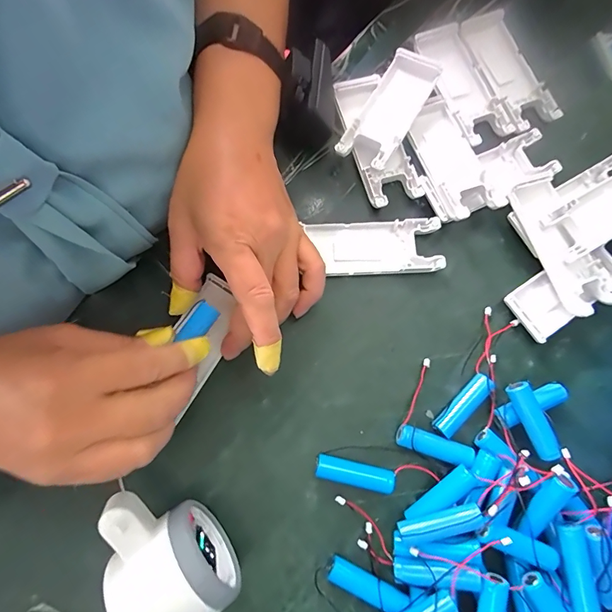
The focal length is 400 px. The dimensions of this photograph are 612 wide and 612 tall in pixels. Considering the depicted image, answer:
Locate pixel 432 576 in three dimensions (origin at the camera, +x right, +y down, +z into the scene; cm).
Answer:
(7.5, 16.0, 23.3)

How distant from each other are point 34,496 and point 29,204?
186 mm

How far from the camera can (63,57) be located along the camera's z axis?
17.9 centimetres

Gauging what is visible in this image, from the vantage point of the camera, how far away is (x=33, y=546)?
0.24 meters

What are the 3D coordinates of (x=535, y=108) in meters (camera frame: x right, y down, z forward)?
(0.186, -0.161, 0.330)

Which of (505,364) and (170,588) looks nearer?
(170,588)

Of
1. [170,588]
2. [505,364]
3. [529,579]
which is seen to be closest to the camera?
[170,588]

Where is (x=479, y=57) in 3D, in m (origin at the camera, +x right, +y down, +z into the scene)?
(0.143, -0.205, 0.334)

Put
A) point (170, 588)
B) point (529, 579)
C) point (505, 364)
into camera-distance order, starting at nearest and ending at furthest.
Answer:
point (170, 588) → point (529, 579) → point (505, 364)

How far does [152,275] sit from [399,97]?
23.5 centimetres

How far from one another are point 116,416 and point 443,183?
10.33 inches

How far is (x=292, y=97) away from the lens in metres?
0.28

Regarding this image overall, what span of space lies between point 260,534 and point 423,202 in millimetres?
262

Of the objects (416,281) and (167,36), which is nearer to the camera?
(167,36)

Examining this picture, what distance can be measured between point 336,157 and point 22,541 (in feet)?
1.13

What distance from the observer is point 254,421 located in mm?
269

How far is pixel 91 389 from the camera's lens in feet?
0.62

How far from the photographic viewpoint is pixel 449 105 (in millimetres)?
323

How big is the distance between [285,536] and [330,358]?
119 mm

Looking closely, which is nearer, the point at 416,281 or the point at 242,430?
the point at 242,430

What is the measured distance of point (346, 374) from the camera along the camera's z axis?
0.916 feet

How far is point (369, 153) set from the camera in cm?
30.1

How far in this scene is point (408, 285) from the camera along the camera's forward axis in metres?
0.29
